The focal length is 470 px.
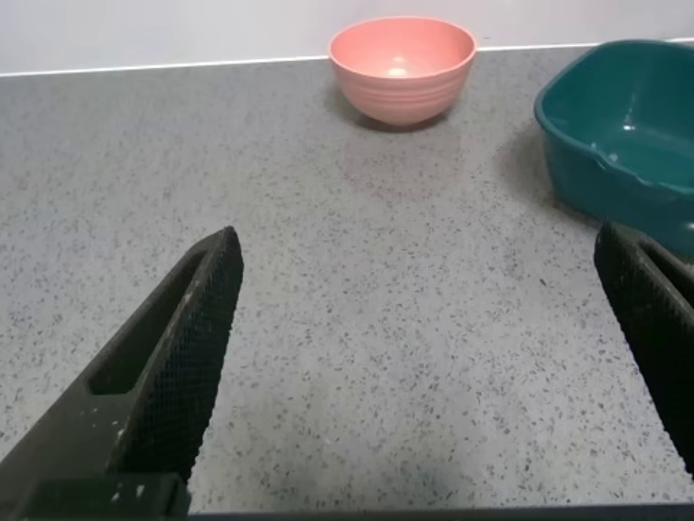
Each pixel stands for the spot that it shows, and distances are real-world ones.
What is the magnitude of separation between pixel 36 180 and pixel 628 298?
51.4 centimetres

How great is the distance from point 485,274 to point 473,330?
0.170ft

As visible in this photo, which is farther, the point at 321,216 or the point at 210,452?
the point at 321,216

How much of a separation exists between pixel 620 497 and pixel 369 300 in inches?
7.24

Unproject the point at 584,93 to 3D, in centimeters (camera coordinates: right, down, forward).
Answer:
(21.3, -15.0, 40.1)

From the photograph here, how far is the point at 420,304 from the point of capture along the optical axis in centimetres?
32.1

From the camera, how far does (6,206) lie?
43.6 centimetres

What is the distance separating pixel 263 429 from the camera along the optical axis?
0.881 feet

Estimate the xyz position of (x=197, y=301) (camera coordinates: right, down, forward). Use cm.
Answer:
(-2.9, 0.8, 9.4)

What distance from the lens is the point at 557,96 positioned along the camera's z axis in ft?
1.20

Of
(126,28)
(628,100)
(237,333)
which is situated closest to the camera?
(237,333)

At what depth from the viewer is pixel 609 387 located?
26.5cm

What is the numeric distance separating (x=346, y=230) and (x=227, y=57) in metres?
0.37

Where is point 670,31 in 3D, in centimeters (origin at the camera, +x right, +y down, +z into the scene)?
(42.2, -30.0, 57.3)

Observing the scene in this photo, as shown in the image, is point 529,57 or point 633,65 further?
point 529,57

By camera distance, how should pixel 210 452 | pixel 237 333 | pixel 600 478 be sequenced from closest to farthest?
1. pixel 600 478
2. pixel 210 452
3. pixel 237 333

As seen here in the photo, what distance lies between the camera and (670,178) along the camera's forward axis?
1.291 ft

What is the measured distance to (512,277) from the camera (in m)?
0.33

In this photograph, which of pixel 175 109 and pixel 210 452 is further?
pixel 175 109

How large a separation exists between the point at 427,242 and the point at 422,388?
12.6 cm

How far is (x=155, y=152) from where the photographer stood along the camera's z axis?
0.48 m

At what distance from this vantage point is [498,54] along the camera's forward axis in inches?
23.01

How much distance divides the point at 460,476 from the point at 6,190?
46.5 centimetres
